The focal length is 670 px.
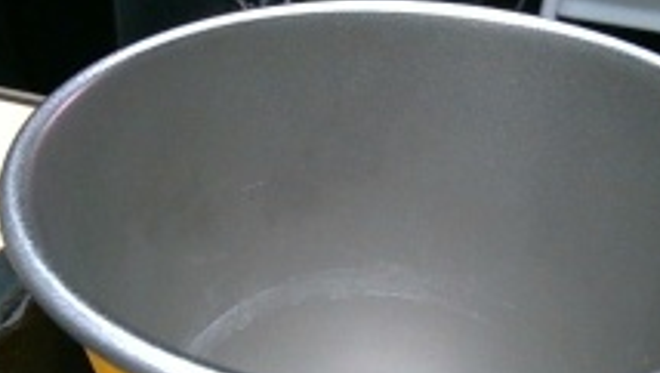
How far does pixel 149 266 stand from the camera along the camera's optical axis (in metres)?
0.09

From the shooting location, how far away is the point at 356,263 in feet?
0.43

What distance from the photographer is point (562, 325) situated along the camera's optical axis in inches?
4.13

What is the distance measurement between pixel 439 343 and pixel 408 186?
30mm

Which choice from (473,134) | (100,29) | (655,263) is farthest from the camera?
(100,29)

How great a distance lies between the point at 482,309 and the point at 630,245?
3.7 cm

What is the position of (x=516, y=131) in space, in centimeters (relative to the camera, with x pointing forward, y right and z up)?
(10.6, 2.9, 0.9)

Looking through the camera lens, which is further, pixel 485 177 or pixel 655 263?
pixel 485 177

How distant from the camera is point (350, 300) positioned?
0.431ft

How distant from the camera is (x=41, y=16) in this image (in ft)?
4.39

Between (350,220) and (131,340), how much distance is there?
0.258ft

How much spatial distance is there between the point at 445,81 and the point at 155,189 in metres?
0.05

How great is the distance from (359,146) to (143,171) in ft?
0.14

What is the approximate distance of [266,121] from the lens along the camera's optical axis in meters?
0.11

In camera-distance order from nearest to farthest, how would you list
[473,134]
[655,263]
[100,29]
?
[655,263], [473,134], [100,29]

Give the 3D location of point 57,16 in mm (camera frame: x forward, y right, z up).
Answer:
(1353, -547, 338)

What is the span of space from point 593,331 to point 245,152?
59mm

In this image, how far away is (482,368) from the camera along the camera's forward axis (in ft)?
0.39

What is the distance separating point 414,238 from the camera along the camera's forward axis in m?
0.13

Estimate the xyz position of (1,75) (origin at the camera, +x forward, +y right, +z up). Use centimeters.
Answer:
(130.3, -63.9, 21.5)

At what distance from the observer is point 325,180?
12.1 centimetres

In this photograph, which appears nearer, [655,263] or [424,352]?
[655,263]
